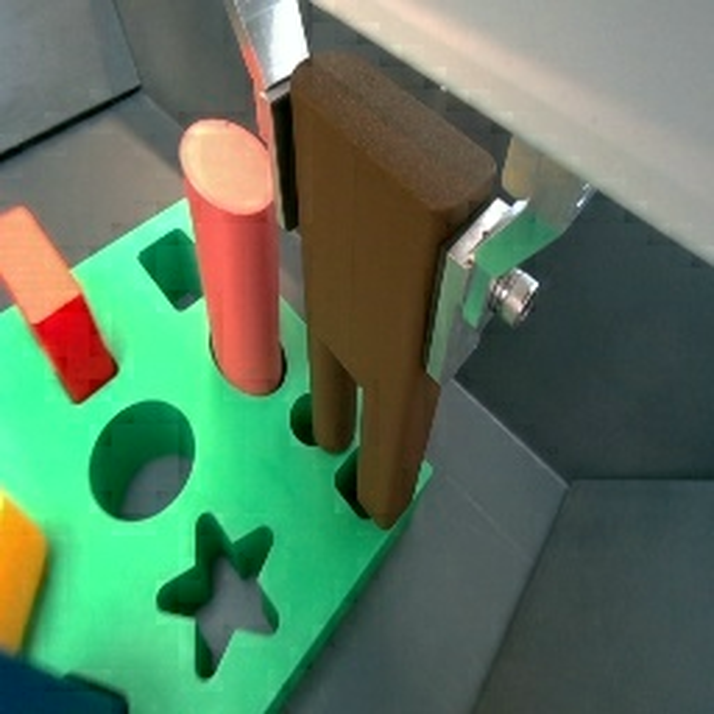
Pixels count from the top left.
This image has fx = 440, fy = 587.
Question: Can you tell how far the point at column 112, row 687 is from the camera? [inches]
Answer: 7.1 inches

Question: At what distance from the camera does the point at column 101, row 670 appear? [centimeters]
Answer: 18.2 centimeters

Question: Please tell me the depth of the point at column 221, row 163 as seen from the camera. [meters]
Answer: 0.182 meters

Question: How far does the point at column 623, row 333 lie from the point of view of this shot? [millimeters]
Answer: 250 millimeters

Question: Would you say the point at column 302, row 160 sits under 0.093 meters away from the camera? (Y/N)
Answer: N

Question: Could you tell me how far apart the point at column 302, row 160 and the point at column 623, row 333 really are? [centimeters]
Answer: 21.1 centimeters

